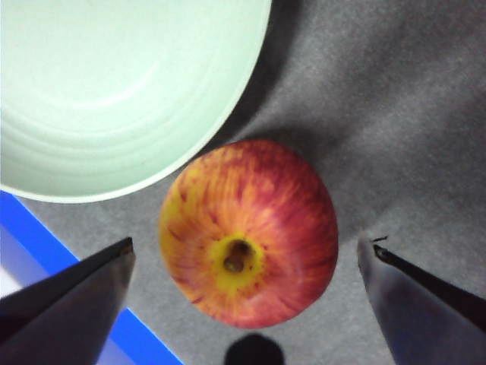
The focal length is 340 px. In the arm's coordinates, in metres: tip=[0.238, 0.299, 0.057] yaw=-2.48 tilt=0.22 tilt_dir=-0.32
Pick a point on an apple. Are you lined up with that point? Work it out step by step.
Apple: pixel (248, 231)
Where the gripper would land: (248, 247)
Offset right in the picture ~ 0.003 m
Offset up in the picture ~ 0.013 m
Picture right, in the arm's axes = (cos(yaw), sin(yaw)) = (cos(-2.48), sin(-2.48)) = (-0.789, -0.614)
Picture up, in the arm's axes = (-sin(yaw), cos(yaw)) = (0.614, -0.789)
Move = offset right * picture right + offset up * picture up = 0.003 * (-0.789, -0.614) + 0.013 * (0.614, -0.789) = (0.006, -0.012) m
New position = tip + move = (0.238, 0.299) + (0.006, -0.012) = (0.244, 0.287) m
Length of the move = sqrt(0.006**2 + (-0.012)**2) = 0.013 m
Lined up (within 0.02 m)? 0.013 < 0.02, so yes
